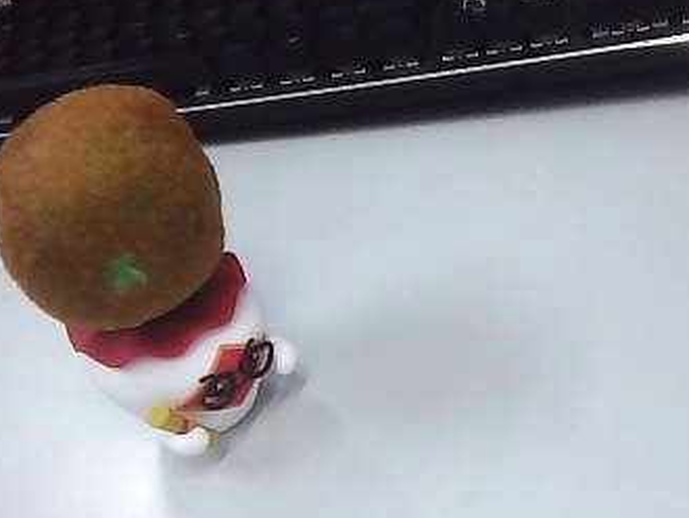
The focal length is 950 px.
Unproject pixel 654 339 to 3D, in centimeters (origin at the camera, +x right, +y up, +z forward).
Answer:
(9.5, -2.5, 28.3)

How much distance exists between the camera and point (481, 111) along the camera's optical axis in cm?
41.8

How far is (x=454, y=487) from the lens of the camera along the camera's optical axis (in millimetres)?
258

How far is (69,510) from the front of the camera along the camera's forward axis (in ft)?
0.946

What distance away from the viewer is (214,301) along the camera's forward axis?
27.1 cm

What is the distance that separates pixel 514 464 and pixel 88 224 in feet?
0.417

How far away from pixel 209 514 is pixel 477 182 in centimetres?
17.1

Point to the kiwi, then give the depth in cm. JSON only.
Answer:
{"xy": [103, 207], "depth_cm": 23.4}

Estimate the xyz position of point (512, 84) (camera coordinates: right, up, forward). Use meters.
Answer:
(0.071, 0.074, 0.399)

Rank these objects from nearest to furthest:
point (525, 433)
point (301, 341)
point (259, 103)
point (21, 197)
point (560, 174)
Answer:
1. point (21, 197)
2. point (525, 433)
3. point (301, 341)
4. point (560, 174)
5. point (259, 103)

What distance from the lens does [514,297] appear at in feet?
1.033

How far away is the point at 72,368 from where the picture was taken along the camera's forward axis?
343mm

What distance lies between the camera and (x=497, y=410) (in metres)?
0.276

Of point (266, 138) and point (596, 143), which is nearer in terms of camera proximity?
point (596, 143)

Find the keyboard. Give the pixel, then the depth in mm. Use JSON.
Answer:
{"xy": [328, 3], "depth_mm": 446}

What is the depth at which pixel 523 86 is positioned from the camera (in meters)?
0.400

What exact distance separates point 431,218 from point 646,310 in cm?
9.9

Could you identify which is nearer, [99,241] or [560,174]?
[99,241]
